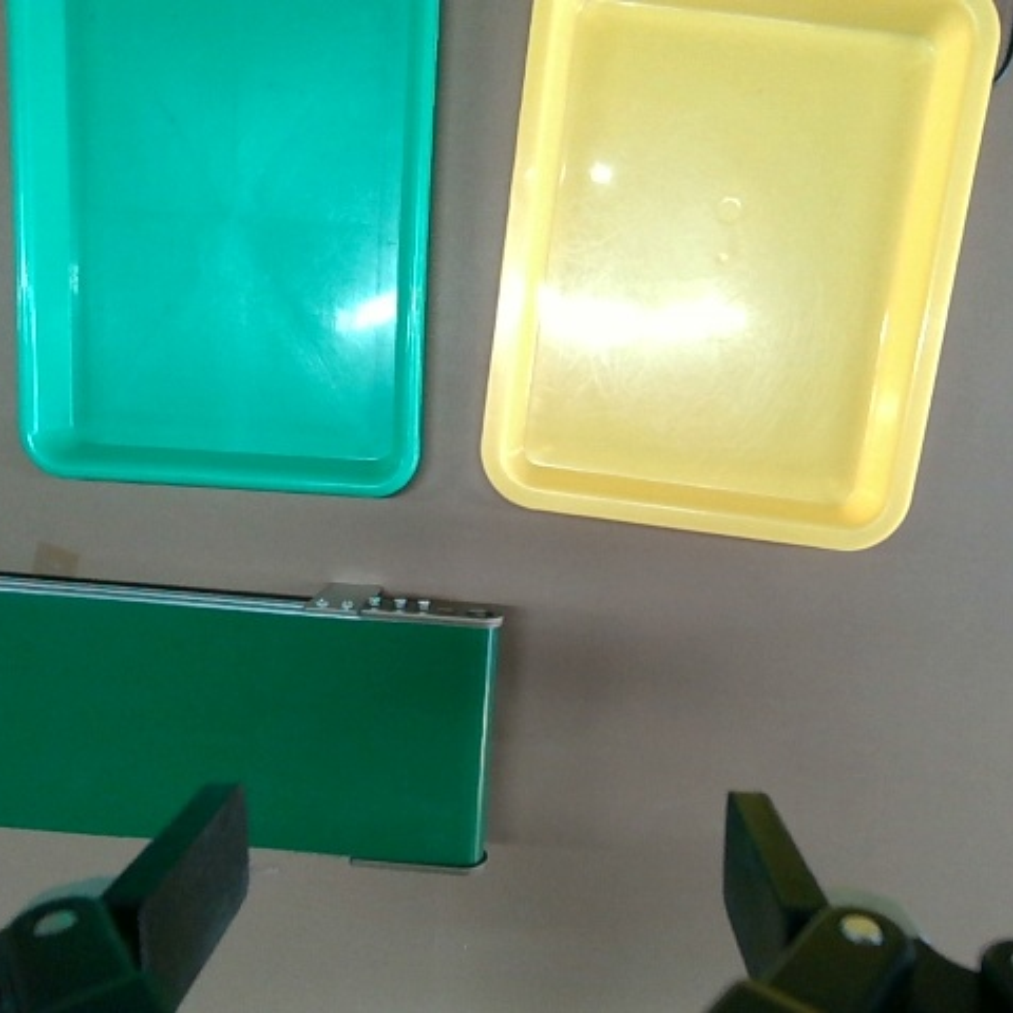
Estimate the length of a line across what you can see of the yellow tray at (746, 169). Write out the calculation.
Physical size ≈ 26.4 cm
Edge pixels: (509, 223), (952, 279)
Size in the image = sqrt((952 - 509)^2 + (279 - 223)^2) = 447 px
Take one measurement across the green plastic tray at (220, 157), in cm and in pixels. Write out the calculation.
Physical size ≈ 25.1 cm
Edge pixels: (17, 247), (425, 247)
Size in the image = 425 - 17 = 408 px
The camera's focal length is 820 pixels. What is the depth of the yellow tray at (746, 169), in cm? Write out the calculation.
Distance = focal length * physical size / size in the image = 820 * 26.4 / 447 = 48.4 cm
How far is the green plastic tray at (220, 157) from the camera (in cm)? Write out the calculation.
Distance = focal length * physical size / size in the image = 820 * 25.1 / 408 = 50.4 cm
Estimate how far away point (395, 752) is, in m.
0.49
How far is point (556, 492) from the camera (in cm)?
50.7
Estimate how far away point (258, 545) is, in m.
0.54
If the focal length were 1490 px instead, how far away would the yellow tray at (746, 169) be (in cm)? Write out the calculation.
Distance = focal length * physical size / size in the image = 1490 * 26.4 / 447 = 88.0 cm
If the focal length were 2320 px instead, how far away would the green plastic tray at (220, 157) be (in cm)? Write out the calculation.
Distance = focal length * physical size / size in the image = 2320 * 25.1 / 408 = 142.7 cm
